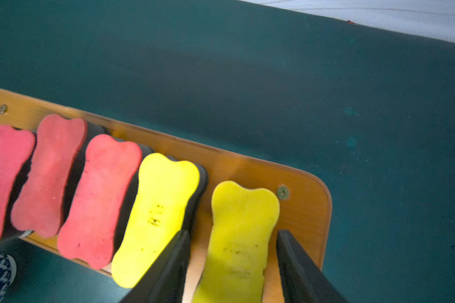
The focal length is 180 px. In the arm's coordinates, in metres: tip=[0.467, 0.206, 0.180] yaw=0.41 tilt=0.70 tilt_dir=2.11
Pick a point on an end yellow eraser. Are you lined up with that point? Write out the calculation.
End yellow eraser: at (243, 228)
Where the gripper would land if lowered vertically: (235, 245)
Offset right in the image ≈ 0.004 m
Offset up in the image ≈ 0.009 m
Image right, in the arm's axes = (cos(yaw), sin(yaw)) = (cos(0.41), sin(0.41)) = (0.917, 0.399)
Image up, in the arm's axes = (-sin(yaw), cos(yaw)) = (-0.399, 0.917)
Move = offset right · image right + offset up · image up = 0.004 · (0.917, 0.399) + 0.009 · (-0.399, 0.917) = (0.000, 0.010) m
Target = tip + move = (0.467, 0.206) + (0.000, 0.010) = (0.467, 0.216) m
Length of the move = √(0.000² + 0.010²) = 0.010 m
Lined up (within 0.02 m)? 0.010 < 0.02, so yes
